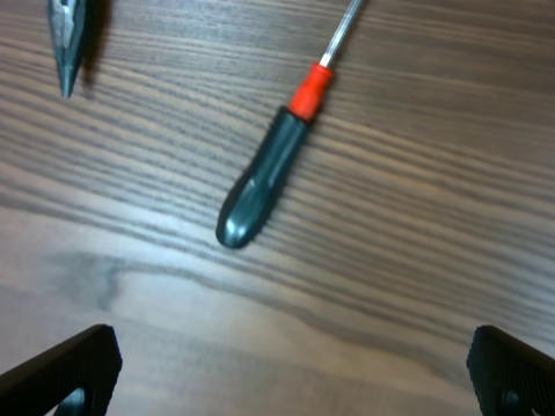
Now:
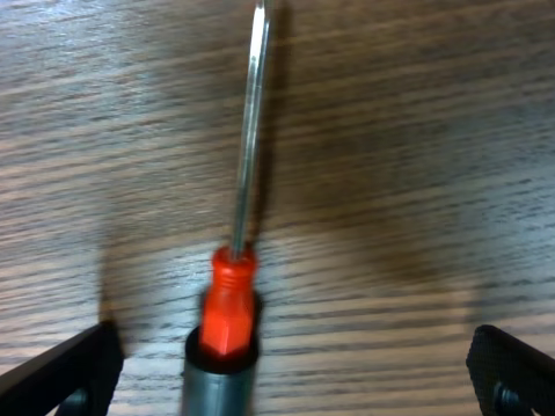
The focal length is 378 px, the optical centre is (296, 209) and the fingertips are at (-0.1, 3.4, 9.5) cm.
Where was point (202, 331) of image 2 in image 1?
[293, 99]
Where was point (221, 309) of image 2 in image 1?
[310, 88]
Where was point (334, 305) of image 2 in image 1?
[358, 127]
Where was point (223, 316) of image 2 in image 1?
[308, 92]
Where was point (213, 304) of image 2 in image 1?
[307, 83]
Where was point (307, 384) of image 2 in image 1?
[323, 174]
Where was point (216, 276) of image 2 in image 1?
[314, 69]
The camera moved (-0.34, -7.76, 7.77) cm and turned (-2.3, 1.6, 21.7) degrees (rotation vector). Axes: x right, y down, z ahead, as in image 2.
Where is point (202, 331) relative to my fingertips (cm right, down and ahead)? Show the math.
Same point in image 1: (293, 99)
Lens distortion: small
Without the rotation = (293, 99) rotated by (2.3, -1.6, -21.7) degrees = (239, 94)
Parallax in y = 94 - 331 = -237 px
Pixels from centre = 94 - 209 = -115 px
Depth = (focal length * move down - pixels from centre * move ahead) / parallax = (378 * (-7.76) - (-115) * 7.77) / (-237) = (-2933.28 - (-893.55)) / (-237) = -2039.73 / (-237) = 8.6 cm
Right of the camera = (x - centre x) * depth / focal length = (202 - 296) * 8.6 / 378 = -2.1 cm
Down from the camera = (y - centre y) * depth / focal length = (331 - 209) * 8.6 / 378 = 2.8 cm
Offset = (right, down, depth) - fingertips = (-2.1, 2.8, 8.6) - (-0.1, 3.4, 9.5) = (-2.0, -0.6, -0.9) cm
If I closed now, would that point be between the fingertips? maybe
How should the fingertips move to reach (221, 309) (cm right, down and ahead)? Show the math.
Same point in image 1: (310, 88)
Lens distortion: small
Without the rotation = (310, 88) rotated by (2.3, -1.6, -21.7) degrees = (251, 77)
Parallax in y = 77 - 309 = -232 px
Pixels from centre = 77 - 209 = -132 px
Depth = (focal length * move down - pixels from centre * move ahead) / parallax = (378 * (-7.76) - (-132) * 7.77) / (-232) = (-2933.28 - (-1025.64)) / (-232) = -1907.64 / (-232) = 8.2 cm
Right of the camera = (x - centre x) * depth / focal length = (221 - 296) * 8.2 / 378 = -1.6 cm
Down from the camera = (y - centre y) * depth / focal length = (309 - 209) * 8.2 / 378 = 2.2 cm
Offset = (right, down, depth) - fingertips = (-1.6, 2.2, 8.2) - (-0.1, 3.4, 9.5) = (-1.5, -1.2, -1.3) cm
If I closed now, would that point be between the fingertips? maybe
